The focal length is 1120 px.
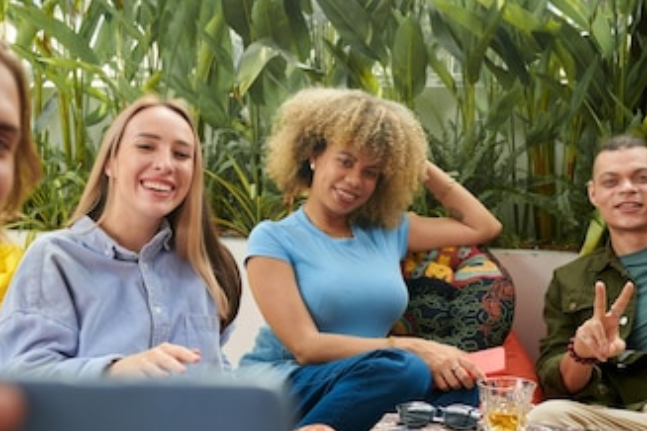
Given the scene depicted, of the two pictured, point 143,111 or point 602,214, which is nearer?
point 143,111

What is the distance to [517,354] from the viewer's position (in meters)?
3.11

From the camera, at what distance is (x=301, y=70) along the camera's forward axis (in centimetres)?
355

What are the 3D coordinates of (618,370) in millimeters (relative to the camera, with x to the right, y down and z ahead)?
(737, 389, 2805)

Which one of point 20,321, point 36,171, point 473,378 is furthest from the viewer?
point 473,378

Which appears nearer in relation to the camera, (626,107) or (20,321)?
(20,321)

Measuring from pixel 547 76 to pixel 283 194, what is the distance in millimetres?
872

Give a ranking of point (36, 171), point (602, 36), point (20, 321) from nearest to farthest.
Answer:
point (36, 171)
point (20, 321)
point (602, 36)

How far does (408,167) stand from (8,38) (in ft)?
7.10

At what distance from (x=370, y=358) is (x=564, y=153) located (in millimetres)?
1337

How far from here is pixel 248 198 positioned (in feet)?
12.0

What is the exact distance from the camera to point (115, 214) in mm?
2171

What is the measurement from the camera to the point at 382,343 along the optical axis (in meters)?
2.74

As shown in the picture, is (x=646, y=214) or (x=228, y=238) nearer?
(x=646, y=214)

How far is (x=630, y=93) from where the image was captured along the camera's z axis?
3357mm

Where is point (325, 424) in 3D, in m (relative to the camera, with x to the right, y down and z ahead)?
(0.00, 0.47, 2.51)

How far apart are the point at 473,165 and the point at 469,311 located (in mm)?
555

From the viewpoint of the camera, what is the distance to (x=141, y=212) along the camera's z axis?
2123 millimetres

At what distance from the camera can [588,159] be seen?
11.3 feet

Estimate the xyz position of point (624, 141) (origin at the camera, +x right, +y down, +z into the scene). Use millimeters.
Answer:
(782, -192, 2940)

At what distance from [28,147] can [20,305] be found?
102 centimetres

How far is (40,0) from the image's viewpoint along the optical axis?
404cm

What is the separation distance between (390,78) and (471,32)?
44 centimetres
